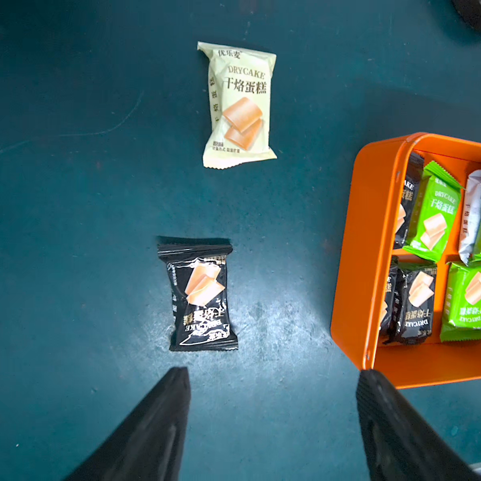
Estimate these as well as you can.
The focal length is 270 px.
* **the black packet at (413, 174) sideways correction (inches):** right 5
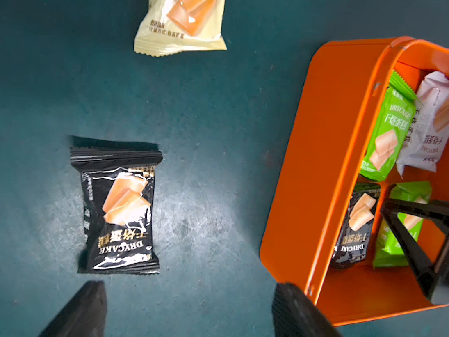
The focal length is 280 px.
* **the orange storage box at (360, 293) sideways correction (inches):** right 6
